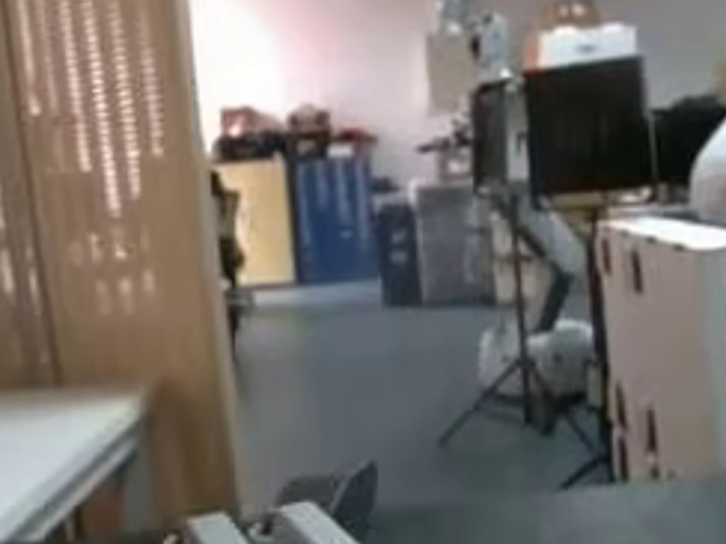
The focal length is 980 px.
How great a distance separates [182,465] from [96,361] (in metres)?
0.19

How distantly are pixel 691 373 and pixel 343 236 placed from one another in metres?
4.18

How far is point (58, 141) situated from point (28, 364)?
32.7cm

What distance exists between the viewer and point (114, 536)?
66.2cm

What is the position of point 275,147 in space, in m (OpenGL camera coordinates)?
(-0.464, 0.691, -5.537)

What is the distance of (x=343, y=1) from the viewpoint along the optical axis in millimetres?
5532

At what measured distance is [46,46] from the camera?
55.40 inches

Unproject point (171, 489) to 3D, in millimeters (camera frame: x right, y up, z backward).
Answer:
(-235, -272, -1289)

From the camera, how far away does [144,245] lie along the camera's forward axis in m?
1.32

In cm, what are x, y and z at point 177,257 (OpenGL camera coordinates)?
(-22.8, 1.9, -128.3)

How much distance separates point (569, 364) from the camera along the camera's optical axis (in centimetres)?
317.8

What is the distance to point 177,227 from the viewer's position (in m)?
1.28

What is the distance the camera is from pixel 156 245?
130.1 cm

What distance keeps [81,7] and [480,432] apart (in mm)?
2196

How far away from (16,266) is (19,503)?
31.31 inches

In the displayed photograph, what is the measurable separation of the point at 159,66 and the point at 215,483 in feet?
1.77

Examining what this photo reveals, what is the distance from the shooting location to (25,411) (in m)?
1.07

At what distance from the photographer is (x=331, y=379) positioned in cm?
405.8
